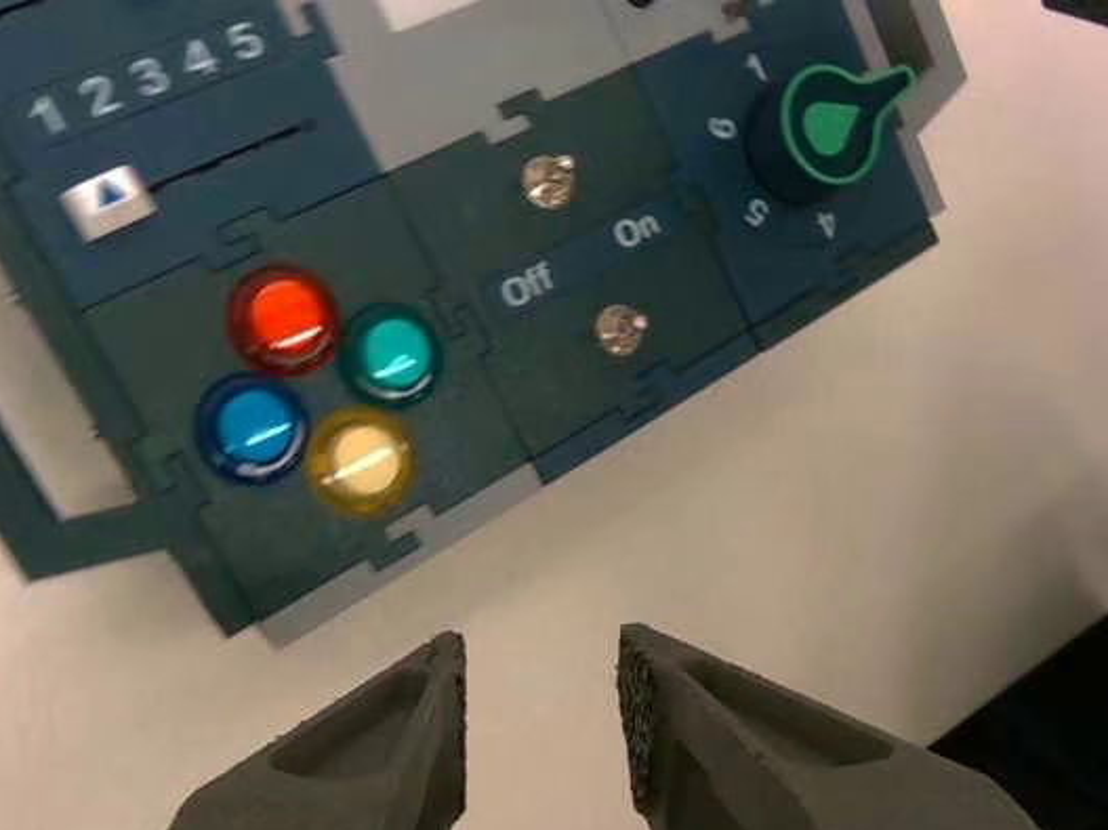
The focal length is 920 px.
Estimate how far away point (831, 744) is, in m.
0.093
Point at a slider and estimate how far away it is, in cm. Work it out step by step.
Pixel: (108, 198)
Endpoints: (73, 218), (144, 186)
Size in the image = √((144 − 73)² + (218 − 186)²) = 78 px
Actual size ≈ 2.0 cm
Distance from the camera = focal length × actual size / size in the image = 920 × 2.0 / 78 = 23.6 cm
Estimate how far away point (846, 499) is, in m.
0.449
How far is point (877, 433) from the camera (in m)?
0.454
